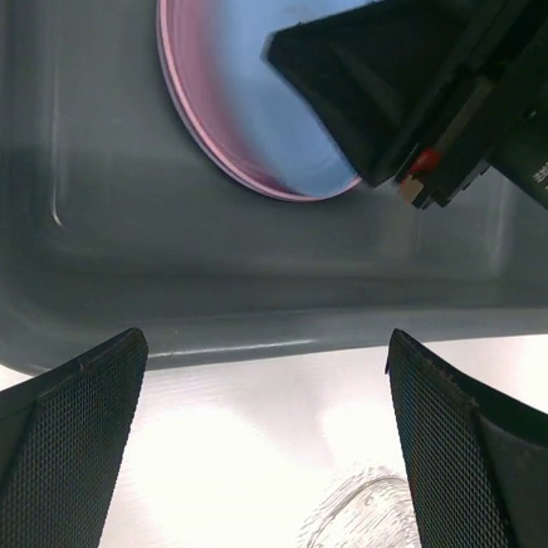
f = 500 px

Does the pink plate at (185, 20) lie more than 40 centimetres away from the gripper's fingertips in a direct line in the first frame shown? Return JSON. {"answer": false}
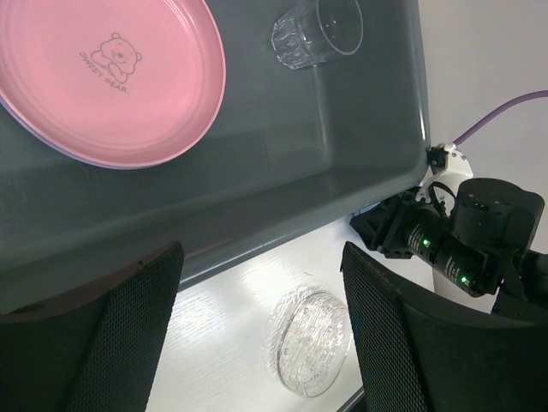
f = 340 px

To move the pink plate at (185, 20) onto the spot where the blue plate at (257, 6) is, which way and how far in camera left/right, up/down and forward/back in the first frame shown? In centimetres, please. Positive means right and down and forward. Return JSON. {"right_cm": 4.2, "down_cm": -2.2, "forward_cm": 2.5}
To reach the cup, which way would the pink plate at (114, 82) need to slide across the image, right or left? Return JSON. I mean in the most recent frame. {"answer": "right"}
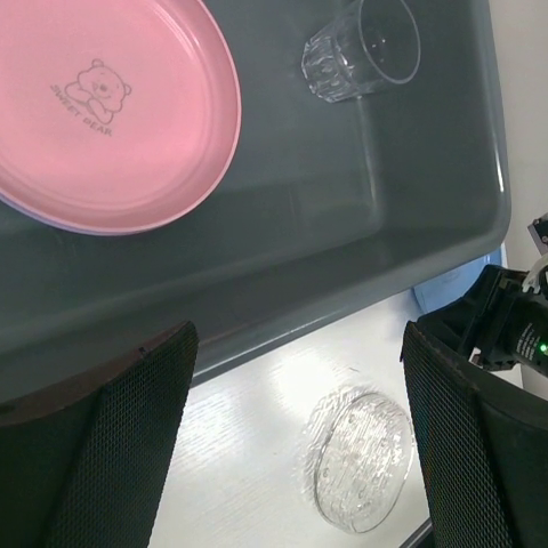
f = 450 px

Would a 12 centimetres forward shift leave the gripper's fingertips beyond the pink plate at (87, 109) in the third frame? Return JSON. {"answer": false}
